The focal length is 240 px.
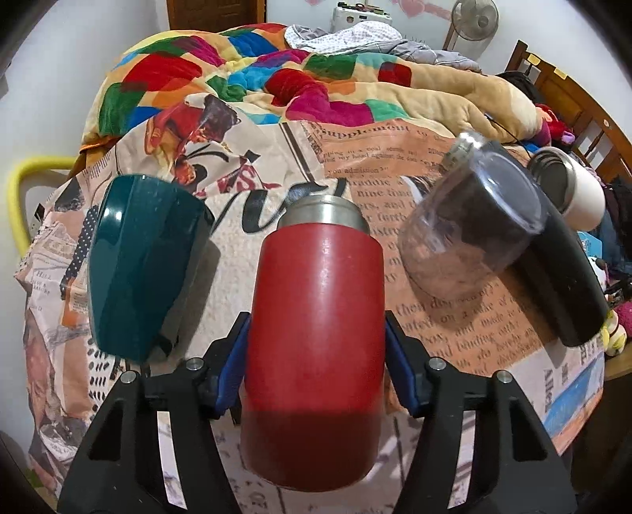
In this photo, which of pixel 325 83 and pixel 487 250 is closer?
pixel 487 250

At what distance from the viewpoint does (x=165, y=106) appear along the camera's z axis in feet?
0.94

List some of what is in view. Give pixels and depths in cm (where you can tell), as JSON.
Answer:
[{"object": "teal cup", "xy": [133, 265], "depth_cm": 8.3}, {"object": "clear cup", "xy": [470, 237]}]

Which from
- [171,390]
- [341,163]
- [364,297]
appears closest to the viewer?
[171,390]

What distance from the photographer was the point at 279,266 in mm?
93

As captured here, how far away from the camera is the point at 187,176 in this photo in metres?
0.25

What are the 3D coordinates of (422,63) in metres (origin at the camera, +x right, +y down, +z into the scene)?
(0.273, -0.492, 0.437)

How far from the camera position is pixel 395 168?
313 mm

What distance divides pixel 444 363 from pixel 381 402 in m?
0.03

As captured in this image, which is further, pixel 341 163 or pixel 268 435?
pixel 341 163

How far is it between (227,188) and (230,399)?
210 mm

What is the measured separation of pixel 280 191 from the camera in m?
0.17

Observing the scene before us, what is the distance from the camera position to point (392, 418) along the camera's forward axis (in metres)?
0.11

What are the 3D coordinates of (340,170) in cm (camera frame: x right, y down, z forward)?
(3.2, -11.3, 31.2)

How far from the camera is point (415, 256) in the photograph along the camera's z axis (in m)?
0.14

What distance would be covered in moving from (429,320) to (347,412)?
91 mm

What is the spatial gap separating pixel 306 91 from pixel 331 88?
0.10 m

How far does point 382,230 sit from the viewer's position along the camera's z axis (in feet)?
0.54
